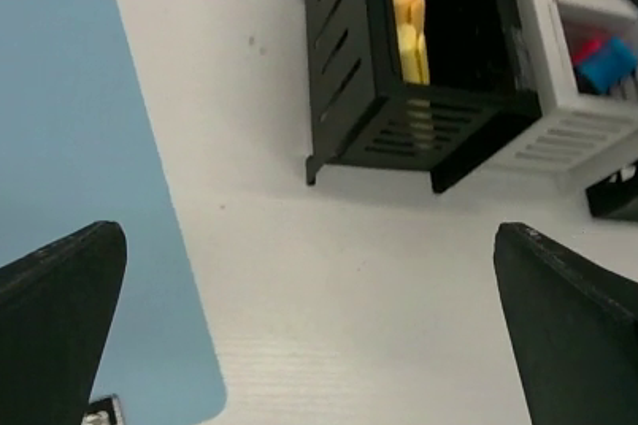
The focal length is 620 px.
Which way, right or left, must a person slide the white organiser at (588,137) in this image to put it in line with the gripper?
Left.
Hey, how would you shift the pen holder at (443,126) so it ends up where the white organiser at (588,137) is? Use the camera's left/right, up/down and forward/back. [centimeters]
10.7 centimetres right, 0.5 centimetres down and 4.1 centimetres forward.
